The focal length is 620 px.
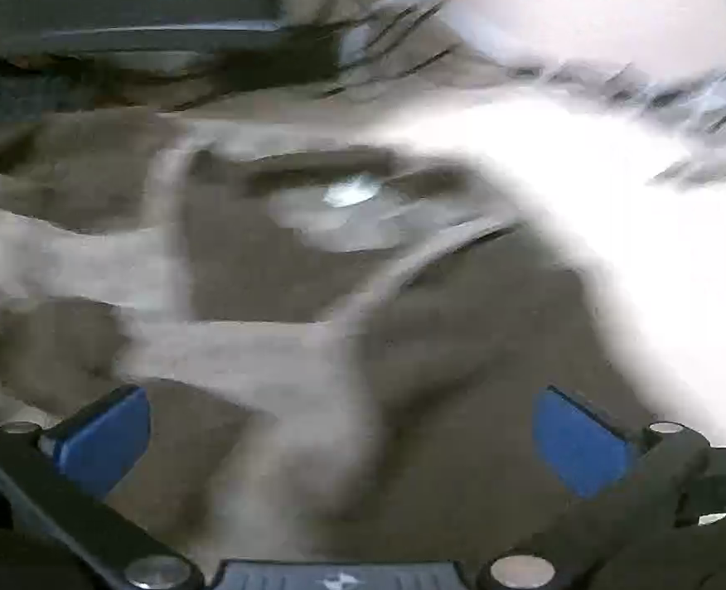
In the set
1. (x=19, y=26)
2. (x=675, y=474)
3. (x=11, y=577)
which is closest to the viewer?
(x=11, y=577)

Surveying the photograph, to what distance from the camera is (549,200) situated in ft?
1.232

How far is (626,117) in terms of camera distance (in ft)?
1.516

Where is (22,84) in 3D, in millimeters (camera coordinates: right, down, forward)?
(-273, -166, 424)

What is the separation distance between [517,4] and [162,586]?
1.753ft

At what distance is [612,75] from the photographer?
1.575ft

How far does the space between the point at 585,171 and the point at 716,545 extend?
0.378 m

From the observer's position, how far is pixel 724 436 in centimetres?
23.5

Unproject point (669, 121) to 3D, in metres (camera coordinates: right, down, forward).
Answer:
(0.253, -0.138, 0.452)

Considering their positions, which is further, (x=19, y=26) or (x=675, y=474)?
(x=19, y=26)

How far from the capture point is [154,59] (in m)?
0.523

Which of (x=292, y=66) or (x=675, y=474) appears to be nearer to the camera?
(x=675, y=474)

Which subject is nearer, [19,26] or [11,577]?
[11,577]

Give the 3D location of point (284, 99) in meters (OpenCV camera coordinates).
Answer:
(-0.065, -0.162, 0.497)

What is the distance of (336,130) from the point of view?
1.476 ft

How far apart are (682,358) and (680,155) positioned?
213 mm

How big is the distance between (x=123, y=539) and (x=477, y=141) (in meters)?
0.413

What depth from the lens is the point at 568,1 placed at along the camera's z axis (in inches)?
18.53

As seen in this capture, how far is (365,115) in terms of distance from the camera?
468 millimetres

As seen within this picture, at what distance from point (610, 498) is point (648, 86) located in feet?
1.612

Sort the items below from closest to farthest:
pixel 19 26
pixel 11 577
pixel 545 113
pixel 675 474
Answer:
pixel 11 577 → pixel 675 474 → pixel 19 26 → pixel 545 113

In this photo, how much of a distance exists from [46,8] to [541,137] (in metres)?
0.377

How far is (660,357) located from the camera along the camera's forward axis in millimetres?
276
